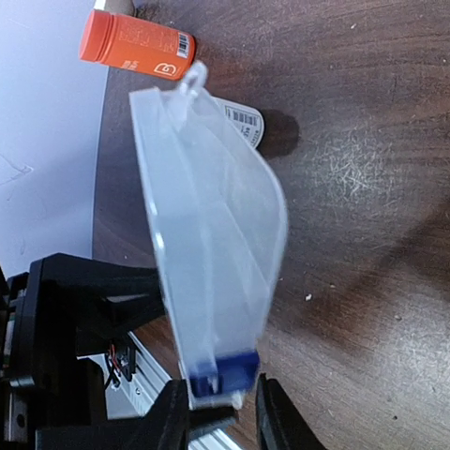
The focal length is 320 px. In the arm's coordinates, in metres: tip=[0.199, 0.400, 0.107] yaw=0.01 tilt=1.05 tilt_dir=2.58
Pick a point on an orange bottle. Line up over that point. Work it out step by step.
Orange bottle: pixel (120, 41)
Where the gripper would land: (222, 393)
Error right in the image ~ -0.159 m
Error up in the image ~ 0.228 m
Image right, in the arm's axes = (cos(yaw), sin(yaw)) = (cos(0.01), sin(0.01)) = (1.000, 0.010)
Image up, in the arm's axes = (-sin(yaw), cos(yaw)) = (-0.010, 1.000)
Move = error right * image right + error up * image up = -0.159 * (1.000, 0.010) + 0.228 * (-0.010, 1.000) = (-0.161, 0.226) m
Goal = tip + move = (0.199, 0.400) + (-0.161, 0.226) = (0.038, 0.626) m
Length of the move = sqrt((-0.161)**2 + 0.226**2) = 0.277 m
Lined up to begin with (within 0.02 m)? 0.277 >= 0.02, so no
